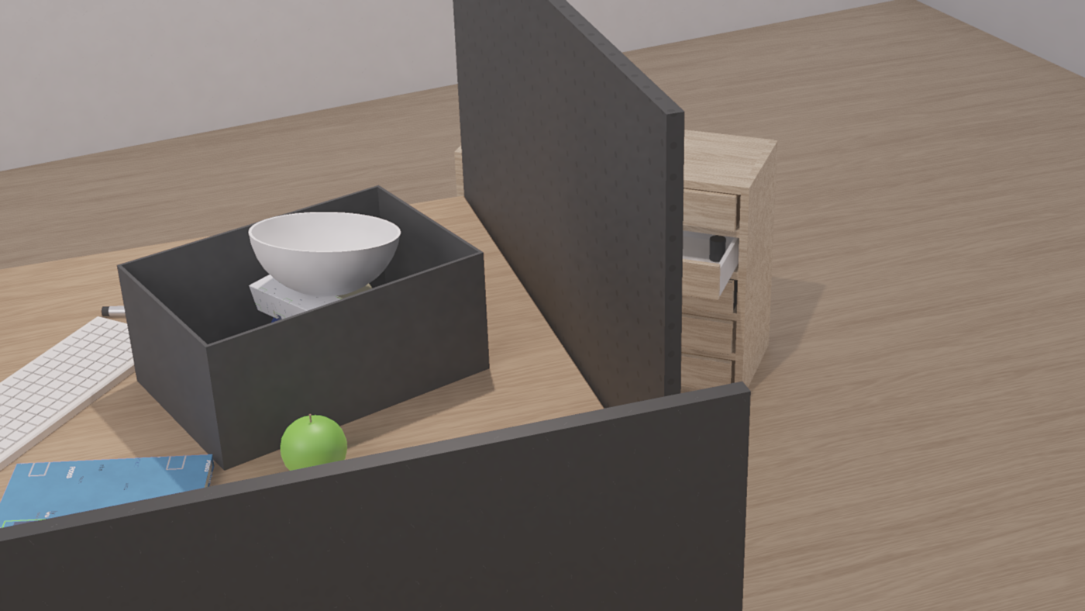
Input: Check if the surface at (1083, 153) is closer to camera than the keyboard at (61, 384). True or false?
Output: false
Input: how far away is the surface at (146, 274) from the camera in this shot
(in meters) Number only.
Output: 2.06
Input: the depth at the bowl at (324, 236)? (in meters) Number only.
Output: 2.13
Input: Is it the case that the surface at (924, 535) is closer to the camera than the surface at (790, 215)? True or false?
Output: true
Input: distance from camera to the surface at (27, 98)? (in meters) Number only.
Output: 4.79
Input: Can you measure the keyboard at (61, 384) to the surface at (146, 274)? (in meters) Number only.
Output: 0.18
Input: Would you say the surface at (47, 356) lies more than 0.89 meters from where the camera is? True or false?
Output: true
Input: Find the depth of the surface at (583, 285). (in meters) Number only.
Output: 2.04
